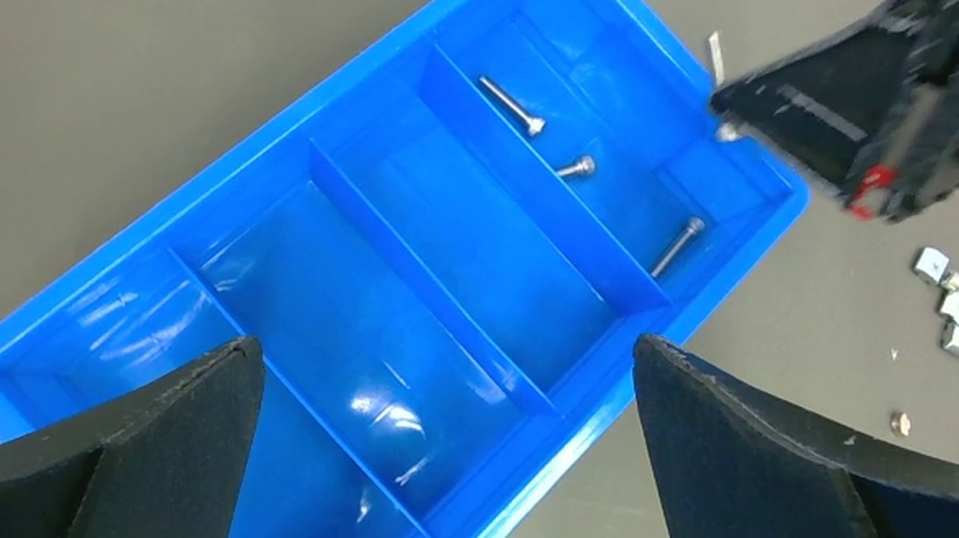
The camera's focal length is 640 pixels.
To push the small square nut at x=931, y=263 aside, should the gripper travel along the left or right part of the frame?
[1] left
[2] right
2
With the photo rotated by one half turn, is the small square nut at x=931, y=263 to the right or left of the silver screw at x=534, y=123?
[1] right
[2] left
2
